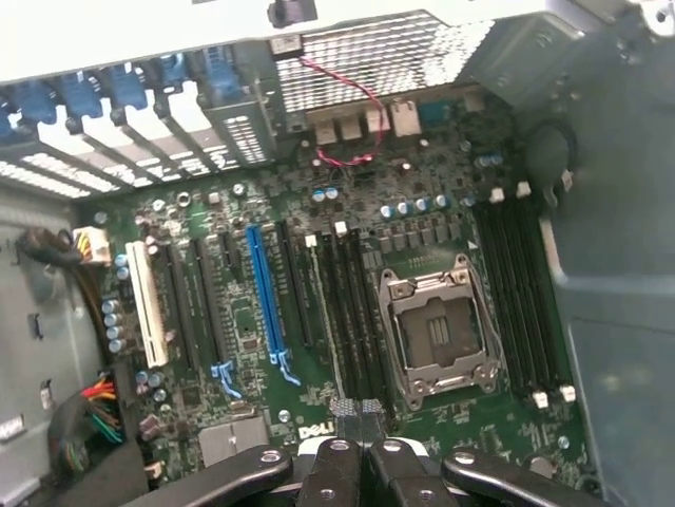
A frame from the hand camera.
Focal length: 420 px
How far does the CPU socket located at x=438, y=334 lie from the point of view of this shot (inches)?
I'd say 11.9 in.
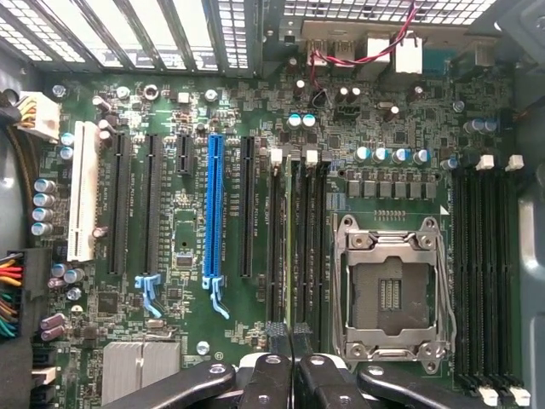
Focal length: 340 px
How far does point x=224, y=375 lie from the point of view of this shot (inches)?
I'd say 3.4 in.
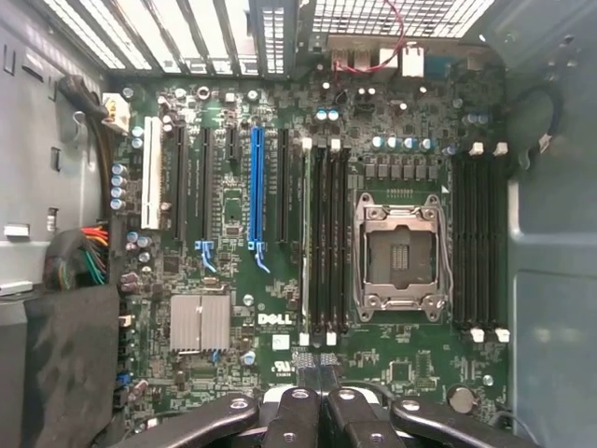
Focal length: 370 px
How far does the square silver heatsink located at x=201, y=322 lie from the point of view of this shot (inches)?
I'd say 11.1 in.
